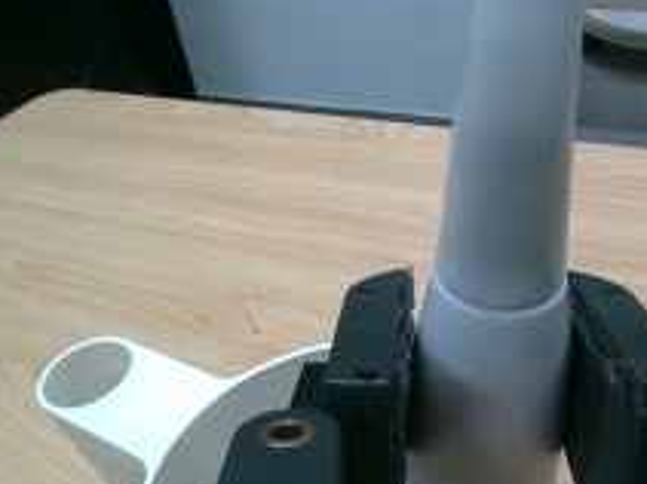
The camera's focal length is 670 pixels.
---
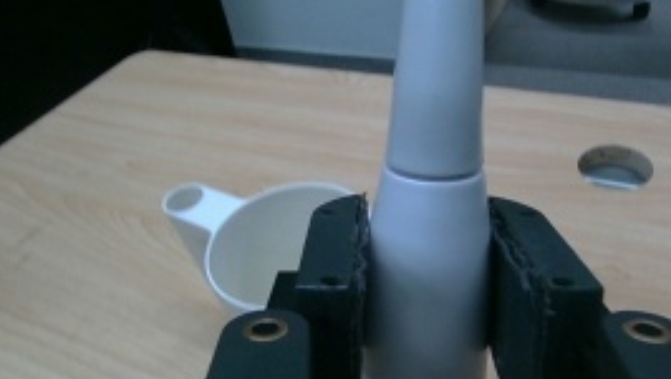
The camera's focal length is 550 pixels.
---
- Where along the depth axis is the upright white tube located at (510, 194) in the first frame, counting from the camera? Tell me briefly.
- Roughly 76 millimetres.
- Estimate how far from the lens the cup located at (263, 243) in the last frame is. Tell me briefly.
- 273 millimetres from the camera.
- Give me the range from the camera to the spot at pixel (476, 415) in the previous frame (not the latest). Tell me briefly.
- Looks like 84 millimetres.
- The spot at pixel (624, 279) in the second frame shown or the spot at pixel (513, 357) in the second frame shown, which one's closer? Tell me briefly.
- The spot at pixel (513, 357) in the second frame shown is closer to the camera.
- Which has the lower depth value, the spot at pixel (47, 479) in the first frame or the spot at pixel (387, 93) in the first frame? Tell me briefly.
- The spot at pixel (47, 479) in the first frame is in front.
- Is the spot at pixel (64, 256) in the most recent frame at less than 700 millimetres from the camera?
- yes
